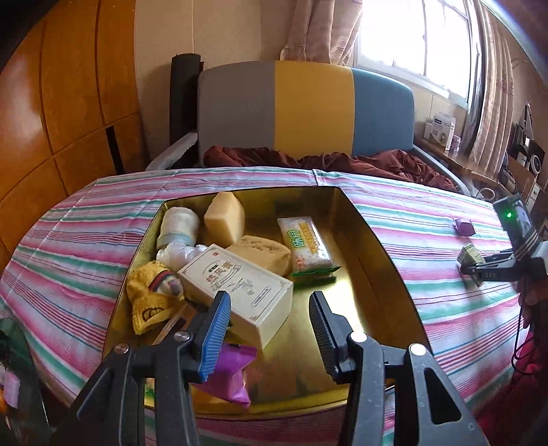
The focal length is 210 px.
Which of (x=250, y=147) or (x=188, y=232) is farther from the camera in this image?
(x=250, y=147)

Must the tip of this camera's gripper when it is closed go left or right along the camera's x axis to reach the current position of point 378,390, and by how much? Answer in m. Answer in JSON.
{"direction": "right", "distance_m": 0.033}

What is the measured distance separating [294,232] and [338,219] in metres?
0.088

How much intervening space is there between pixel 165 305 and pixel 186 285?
31 millimetres

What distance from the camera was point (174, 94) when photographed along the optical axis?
83.3cm

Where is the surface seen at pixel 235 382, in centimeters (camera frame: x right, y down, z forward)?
(-2.5, 10.4, 12.6)

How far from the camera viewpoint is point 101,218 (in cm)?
35.7

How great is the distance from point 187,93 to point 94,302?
1.059 m

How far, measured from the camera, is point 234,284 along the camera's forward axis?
0.563 ft

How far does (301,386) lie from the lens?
5.93 inches

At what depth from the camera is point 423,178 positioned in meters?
0.637

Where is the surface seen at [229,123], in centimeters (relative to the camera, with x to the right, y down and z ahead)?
(-18.4, -54.1, 86.6)

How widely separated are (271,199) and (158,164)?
0.508 meters

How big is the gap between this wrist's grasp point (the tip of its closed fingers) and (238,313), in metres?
0.036

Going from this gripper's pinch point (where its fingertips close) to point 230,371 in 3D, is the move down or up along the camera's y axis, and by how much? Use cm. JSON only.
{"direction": "down", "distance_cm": 5.6}

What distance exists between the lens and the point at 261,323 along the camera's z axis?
0.473ft

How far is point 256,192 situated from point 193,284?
177 millimetres

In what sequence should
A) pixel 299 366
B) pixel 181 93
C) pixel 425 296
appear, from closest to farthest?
pixel 299 366
pixel 425 296
pixel 181 93

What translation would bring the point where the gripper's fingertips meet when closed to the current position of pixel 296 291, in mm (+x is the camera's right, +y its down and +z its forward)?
(31, 24, 99)

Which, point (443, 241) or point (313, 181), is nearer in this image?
point (443, 241)

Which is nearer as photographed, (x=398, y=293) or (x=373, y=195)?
(x=398, y=293)

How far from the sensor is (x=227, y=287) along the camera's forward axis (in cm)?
16.9

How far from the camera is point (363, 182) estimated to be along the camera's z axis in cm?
44.4

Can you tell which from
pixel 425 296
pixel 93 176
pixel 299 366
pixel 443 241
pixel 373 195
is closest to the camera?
pixel 299 366

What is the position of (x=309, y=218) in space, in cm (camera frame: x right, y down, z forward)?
(5.8, -3.1, 29.9)

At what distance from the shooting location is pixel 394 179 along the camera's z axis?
0.489 m

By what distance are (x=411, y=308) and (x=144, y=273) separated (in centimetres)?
25.6
